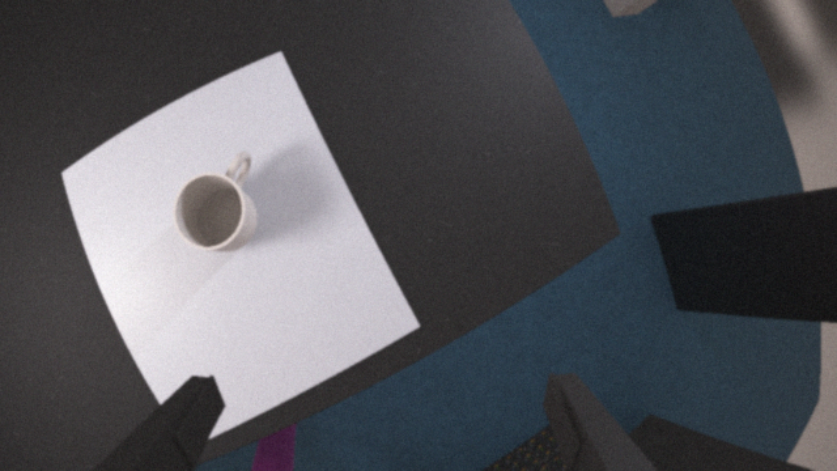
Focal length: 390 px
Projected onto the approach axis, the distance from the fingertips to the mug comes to 0.32 meters.
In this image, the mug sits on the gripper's left.
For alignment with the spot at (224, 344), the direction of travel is left.
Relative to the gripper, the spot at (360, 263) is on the left.
